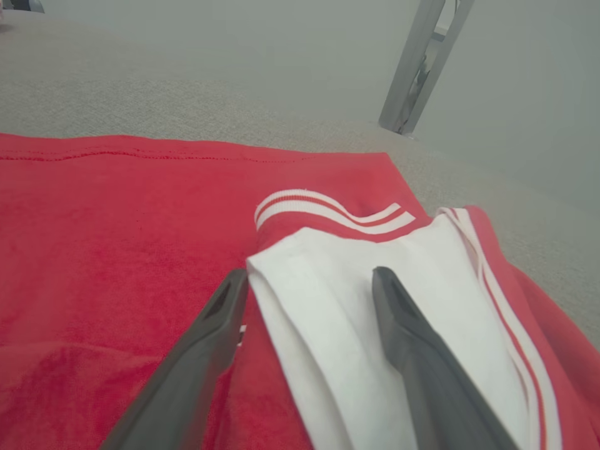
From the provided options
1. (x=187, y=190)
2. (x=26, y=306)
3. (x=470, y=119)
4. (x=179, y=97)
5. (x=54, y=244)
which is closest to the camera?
(x=26, y=306)

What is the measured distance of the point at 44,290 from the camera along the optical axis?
123mm

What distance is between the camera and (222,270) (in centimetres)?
14.1

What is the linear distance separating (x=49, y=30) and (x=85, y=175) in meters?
0.309

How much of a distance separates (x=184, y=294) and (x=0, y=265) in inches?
3.05

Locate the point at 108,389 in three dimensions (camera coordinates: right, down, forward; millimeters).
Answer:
(-65, 55, 101)

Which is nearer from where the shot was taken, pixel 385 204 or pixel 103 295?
pixel 103 295

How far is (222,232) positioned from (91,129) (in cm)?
13.0

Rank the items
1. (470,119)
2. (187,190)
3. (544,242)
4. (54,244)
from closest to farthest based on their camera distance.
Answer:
(54,244) < (187,190) < (544,242) < (470,119)

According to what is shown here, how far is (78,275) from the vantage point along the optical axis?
0.130 meters

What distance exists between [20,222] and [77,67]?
20.6 centimetres

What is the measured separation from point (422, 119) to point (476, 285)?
0.516 m

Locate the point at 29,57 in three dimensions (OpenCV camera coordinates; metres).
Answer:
(-0.243, -0.150, 0.284)

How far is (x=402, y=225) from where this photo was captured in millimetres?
168

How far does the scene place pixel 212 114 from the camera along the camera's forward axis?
25.3 centimetres

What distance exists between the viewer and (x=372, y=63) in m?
0.558

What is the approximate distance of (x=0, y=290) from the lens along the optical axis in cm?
12.0

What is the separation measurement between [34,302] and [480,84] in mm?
616

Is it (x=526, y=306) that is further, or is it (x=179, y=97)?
(x=179, y=97)

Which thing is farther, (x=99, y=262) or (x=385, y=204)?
(x=385, y=204)

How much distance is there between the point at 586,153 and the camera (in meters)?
0.487

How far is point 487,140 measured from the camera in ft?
1.807

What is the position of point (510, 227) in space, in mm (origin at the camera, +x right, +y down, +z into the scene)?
(147, 1, 211)
